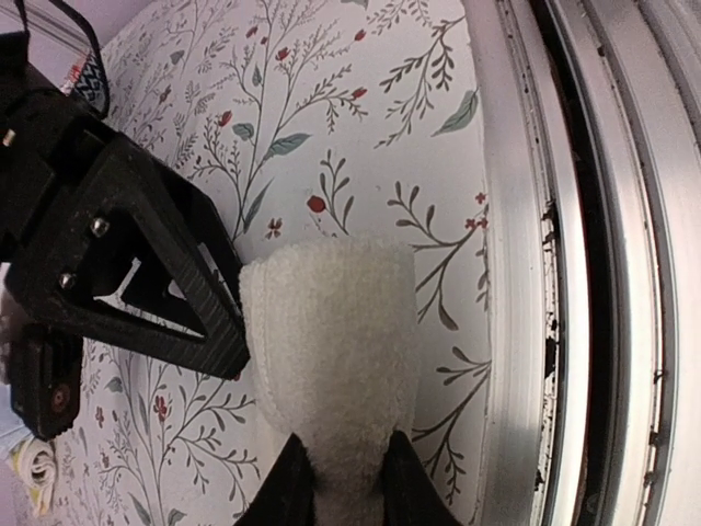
### If I'm looking through this camera, how far away is the towel at pixel <329, 328>?
Options: 3 cm | 8 cm | 5 cm
8 cm

### Please tell me the depth of the spot at pixel <151, 26> as seen from the camera.
Options: 18 cm | 9 cm | 38 cm
38 cm

### Would you say the spot at pixel <105, 182> sits under 17 cm away from the camera?
Options: Yes | No
Yes

